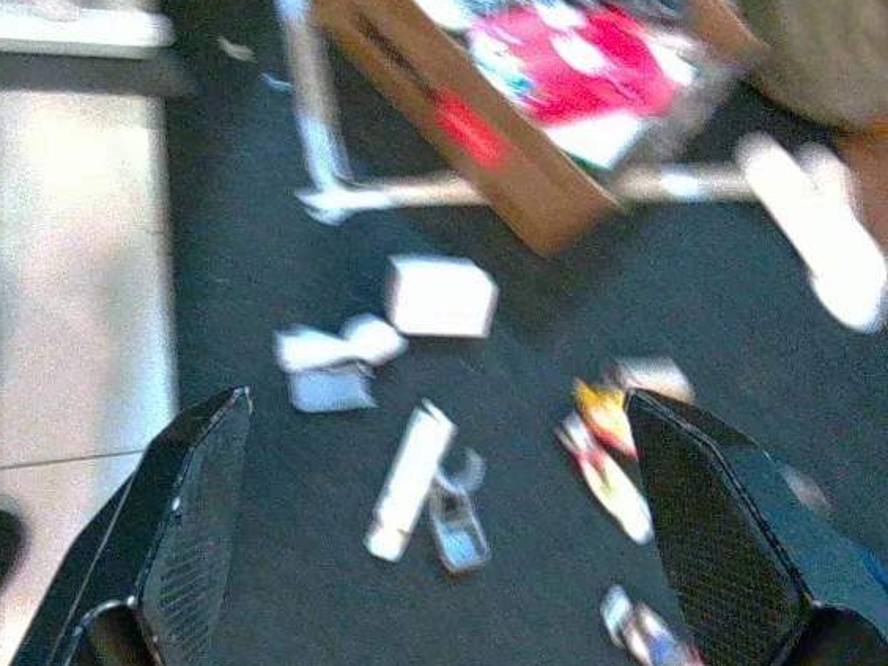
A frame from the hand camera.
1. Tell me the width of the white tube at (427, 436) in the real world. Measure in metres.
0.048 metres or so.
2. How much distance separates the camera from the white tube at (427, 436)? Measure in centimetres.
It's about 72.9 centimetres away.
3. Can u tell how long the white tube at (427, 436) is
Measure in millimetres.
Around 175 millimetres long.
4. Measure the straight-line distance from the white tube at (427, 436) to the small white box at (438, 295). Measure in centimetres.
Estimated: 16.2 centimetres.
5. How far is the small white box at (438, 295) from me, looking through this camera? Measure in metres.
About 0.732 metres.
